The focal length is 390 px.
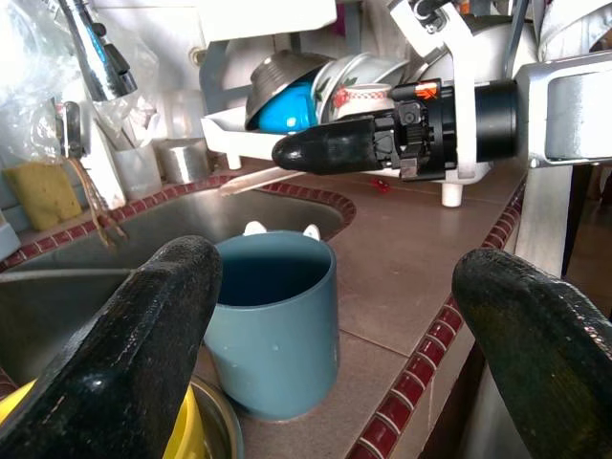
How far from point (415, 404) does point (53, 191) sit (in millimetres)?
544

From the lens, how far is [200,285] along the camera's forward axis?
0.288 ft

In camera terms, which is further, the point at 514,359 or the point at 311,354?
the point at 311,354

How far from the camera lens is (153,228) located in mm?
621

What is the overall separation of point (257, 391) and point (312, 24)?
1.456 ft

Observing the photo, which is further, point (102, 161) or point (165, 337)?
point (102, 161)

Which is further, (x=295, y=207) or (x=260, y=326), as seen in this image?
(x=295, y=207)

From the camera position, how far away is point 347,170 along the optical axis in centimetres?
24.0

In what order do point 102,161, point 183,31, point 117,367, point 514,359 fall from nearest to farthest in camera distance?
point 117,367, point 514,359, point 102,161, point 183,31

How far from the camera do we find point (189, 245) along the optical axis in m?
0.095

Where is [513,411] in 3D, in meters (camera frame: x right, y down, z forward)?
(0.042, 0.037, 0.078)

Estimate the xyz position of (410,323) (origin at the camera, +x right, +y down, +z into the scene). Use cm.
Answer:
(8.0, 7.4, 29.9)

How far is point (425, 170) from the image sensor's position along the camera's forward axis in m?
0.225

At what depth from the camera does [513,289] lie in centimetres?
7.9

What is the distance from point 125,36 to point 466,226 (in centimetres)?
48.4

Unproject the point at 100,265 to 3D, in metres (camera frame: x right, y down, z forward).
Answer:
(-0.302, 0.054, 0.561)

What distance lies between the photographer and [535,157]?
204mm

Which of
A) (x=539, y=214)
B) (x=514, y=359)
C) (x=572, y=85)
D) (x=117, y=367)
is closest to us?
(x=117, y=367)

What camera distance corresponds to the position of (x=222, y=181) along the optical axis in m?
0.674

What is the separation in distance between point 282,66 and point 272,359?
0.585m

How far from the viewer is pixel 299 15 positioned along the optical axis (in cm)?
48.8

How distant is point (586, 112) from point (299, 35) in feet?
2.372

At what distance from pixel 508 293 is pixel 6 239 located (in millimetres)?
565
